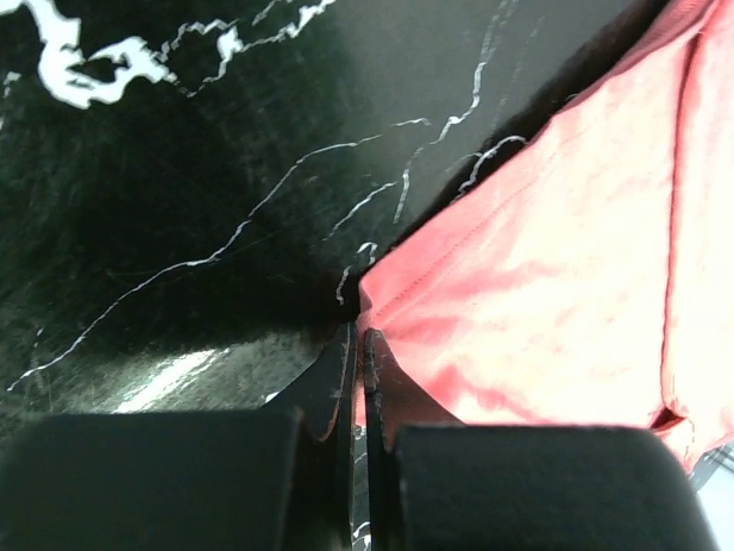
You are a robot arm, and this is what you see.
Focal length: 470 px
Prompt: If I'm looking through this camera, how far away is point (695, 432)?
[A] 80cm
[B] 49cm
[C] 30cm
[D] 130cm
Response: [B] 49cm

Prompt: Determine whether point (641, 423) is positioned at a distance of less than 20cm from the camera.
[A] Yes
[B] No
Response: [B] No

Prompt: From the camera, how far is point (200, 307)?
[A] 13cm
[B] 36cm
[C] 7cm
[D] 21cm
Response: [A] 13cm

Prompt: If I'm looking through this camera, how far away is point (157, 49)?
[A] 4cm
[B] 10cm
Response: [B] 10cm

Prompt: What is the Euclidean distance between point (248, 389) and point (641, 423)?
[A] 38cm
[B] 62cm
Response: [A] 38cm

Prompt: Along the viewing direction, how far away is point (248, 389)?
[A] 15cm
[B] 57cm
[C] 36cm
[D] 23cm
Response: [A] 15cm

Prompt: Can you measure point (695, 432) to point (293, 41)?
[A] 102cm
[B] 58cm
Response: [B] 58cm

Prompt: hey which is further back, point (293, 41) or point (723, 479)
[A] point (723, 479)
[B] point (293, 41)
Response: [A] point (723, 479)

